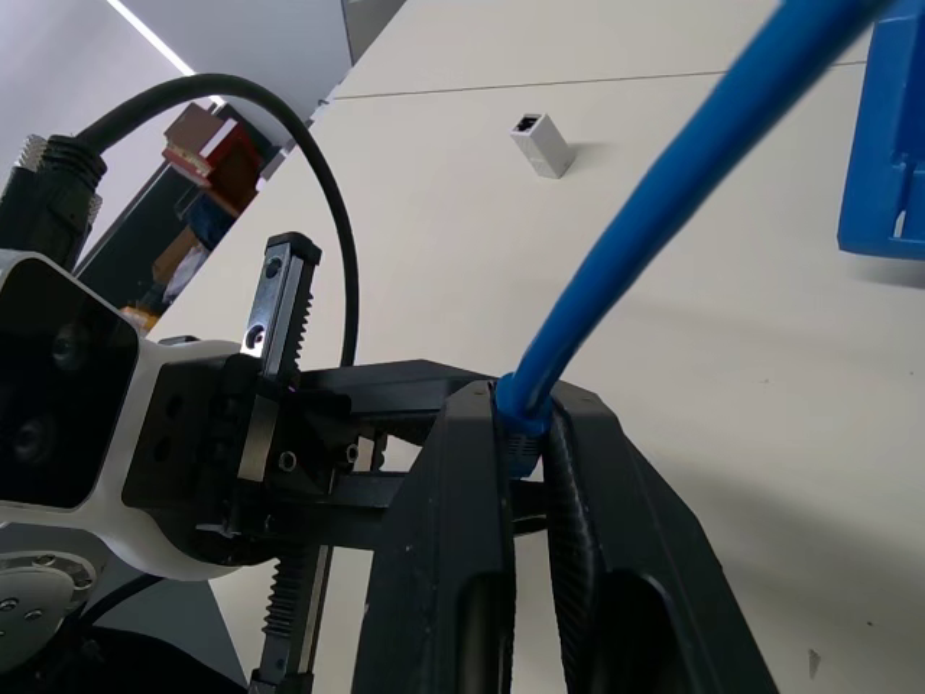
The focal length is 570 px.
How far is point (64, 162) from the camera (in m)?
0.12
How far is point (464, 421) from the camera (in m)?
0.08
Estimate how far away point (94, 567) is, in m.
0.21
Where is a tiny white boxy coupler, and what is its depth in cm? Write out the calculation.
Pixel: (541, 145)
Edge pixels: (522, 116), (564, 174)
Size in pixels = √((564 − 522)² + (174 − 116)²) = 72 px
Physical size ≈ 4.0 cm
Distance from the camera = focal length × physical size ÷ size in pixels = 570 × 4.0 ÷ 72 = 31.7 cm
